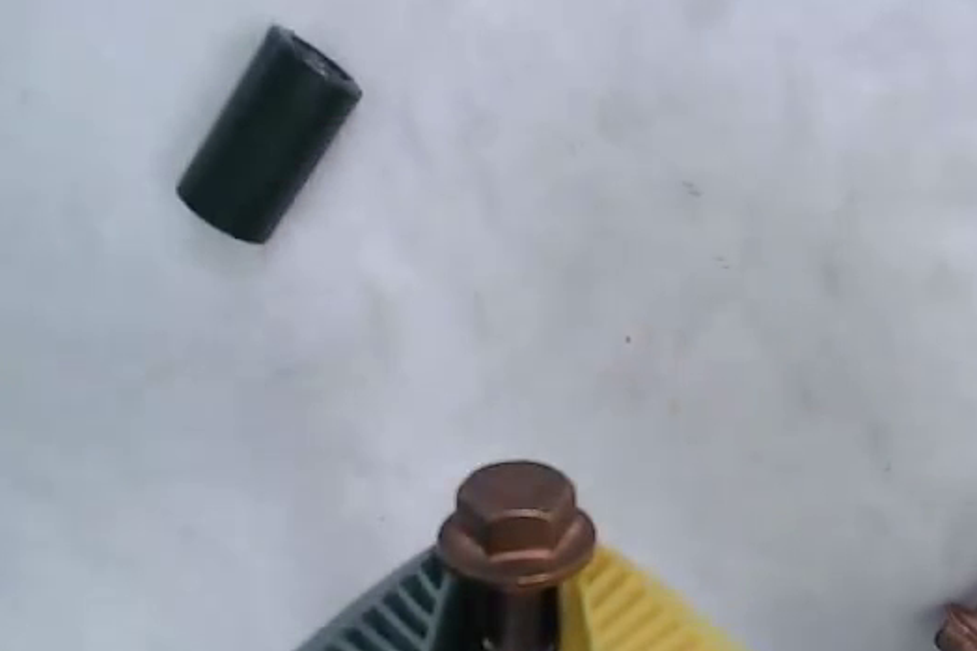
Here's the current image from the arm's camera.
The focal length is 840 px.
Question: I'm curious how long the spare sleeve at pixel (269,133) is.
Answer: 1.6 in

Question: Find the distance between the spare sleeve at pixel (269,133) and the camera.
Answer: 6.5 in

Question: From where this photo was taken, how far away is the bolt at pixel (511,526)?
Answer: 4.5 in

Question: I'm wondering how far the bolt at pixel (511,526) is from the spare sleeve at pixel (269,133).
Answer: 4.0 in

